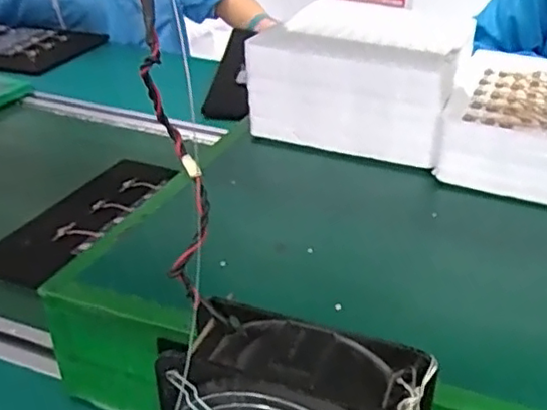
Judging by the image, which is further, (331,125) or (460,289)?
(331,125)

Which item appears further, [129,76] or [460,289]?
[129,76]

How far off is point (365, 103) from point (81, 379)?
1.115 feet

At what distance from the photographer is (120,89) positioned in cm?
113.1

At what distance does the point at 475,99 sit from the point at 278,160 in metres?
0.209

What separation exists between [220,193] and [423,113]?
20.6 cm

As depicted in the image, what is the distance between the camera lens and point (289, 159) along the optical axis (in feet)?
2.120

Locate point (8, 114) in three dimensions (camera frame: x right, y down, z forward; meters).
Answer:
(-0.413, -0.144, 1.027)

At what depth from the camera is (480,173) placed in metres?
0.556

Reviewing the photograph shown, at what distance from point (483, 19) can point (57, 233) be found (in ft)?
2.380

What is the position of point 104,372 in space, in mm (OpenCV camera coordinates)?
(-122, 122, 473)

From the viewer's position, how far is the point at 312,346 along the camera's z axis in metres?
0.350

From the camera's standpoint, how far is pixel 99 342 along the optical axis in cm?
45.8

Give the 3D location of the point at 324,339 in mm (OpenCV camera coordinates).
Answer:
(29, 76, 354)

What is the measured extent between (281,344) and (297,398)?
0.037 m

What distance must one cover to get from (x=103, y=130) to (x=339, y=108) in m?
0.484

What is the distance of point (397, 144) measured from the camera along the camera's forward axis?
0.613 meters

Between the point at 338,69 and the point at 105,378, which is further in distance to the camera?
the point at 338,69

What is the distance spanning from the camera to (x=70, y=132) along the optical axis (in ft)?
3.166

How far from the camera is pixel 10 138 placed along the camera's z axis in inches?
37.75

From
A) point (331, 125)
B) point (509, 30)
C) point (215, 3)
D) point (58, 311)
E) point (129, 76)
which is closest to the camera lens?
point (58, 311)

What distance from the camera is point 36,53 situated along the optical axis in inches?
48.80

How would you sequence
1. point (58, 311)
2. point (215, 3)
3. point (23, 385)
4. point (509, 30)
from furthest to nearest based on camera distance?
point (215, 3) > point (509, 30) > point (23, 385) > point (58, 311)
